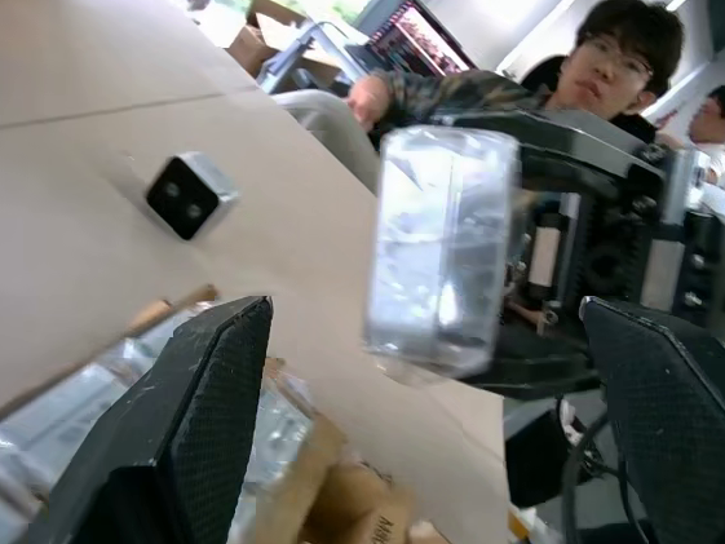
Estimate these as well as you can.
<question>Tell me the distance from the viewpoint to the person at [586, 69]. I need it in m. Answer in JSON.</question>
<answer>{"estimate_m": 0.923}</answer>
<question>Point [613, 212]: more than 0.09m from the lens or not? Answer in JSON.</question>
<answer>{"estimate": true}</answer>
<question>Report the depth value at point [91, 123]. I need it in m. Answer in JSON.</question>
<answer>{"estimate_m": 0.322}</answer>
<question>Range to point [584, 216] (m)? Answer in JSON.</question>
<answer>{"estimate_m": 0.148}</answer>
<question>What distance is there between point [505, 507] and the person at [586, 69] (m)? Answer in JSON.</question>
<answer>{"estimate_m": 0.844}</answer>
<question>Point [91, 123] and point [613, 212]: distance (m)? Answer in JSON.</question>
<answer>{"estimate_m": 0.309}</answer>
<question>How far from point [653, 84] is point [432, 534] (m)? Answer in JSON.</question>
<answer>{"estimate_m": 0.977}</answer>
